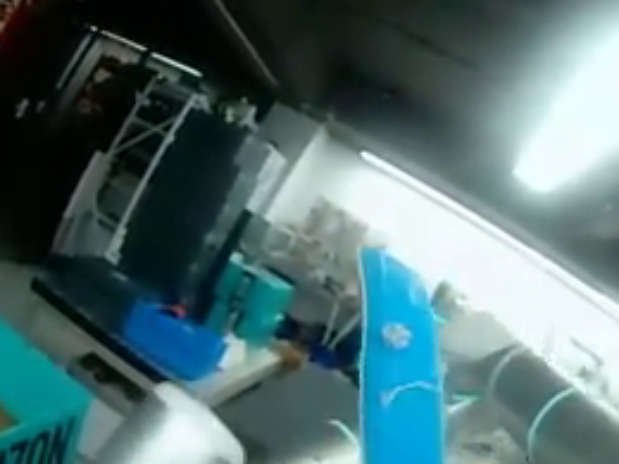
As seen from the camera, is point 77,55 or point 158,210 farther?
point 77,55

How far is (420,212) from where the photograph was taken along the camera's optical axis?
590.0cm

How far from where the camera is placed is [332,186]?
6335 millimetres

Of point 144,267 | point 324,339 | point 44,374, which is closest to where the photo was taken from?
point 44,374

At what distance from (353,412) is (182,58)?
443.4 cm

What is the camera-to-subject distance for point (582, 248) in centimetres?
507.4

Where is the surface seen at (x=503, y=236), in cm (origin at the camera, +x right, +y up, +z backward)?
(221.8, -1.0, -552.1)

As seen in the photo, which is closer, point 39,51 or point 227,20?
point 39,51

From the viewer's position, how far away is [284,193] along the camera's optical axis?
6505mm

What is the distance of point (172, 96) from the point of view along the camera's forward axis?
4348 millimetres

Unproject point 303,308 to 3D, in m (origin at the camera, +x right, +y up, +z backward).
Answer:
(-0.075, -0.923, -6.112)

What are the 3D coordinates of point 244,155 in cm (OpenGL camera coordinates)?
(-25.1, 29.2, -189.3)

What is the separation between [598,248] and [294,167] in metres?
3.859

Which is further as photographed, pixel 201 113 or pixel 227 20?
pixel 227 20

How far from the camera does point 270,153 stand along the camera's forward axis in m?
2.062

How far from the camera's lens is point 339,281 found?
20.022 ft

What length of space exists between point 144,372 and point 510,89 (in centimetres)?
361.0

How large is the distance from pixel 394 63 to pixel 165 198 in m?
3.516

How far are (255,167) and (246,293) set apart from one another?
510mm

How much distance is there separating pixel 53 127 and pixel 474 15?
3467mm

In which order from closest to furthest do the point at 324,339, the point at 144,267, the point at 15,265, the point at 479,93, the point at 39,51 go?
the point at 144,267, the point at 39,51, the point at 15,265, the point at 479,93, the point at 324,339

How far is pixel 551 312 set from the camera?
517.7 centimetres

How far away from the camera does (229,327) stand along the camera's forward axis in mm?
2041
